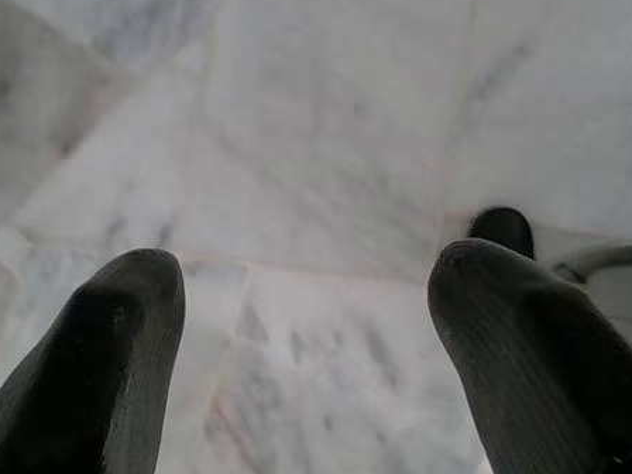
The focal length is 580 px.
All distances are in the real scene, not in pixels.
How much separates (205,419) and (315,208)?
0.988 feet

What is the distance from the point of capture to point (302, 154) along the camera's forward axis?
70.6 centimetres

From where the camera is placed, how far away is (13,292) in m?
0.793

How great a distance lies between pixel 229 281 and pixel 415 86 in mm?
326

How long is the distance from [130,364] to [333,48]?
27.02 inches

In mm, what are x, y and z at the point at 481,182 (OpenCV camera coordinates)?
(186, -62, 667)

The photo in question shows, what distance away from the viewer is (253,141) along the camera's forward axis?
28.29 inches

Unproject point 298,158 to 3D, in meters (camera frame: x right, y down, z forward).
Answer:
(-0.022, -0.096, 0.707)

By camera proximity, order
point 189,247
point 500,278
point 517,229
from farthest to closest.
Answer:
point 189,247
point 517,229
point 500,278

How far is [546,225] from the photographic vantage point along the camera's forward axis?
65.2 centimetres

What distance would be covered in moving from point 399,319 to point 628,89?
35.3 cm

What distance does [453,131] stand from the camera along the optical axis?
2.211ft

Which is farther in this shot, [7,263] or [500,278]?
[7,263]

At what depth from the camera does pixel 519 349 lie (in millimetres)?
74

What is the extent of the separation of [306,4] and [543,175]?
1.142ft

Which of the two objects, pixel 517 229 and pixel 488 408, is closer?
pixel 488 408

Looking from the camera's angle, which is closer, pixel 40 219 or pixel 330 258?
pixel 330 258

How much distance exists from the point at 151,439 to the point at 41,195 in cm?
80.8

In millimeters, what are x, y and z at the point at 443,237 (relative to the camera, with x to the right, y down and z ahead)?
(145, 1, 675)

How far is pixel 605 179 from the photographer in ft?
2.112

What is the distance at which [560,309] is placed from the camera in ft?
0.238

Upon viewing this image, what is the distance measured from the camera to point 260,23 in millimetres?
723

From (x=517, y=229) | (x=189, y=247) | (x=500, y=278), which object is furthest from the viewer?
(x=189, y=247)
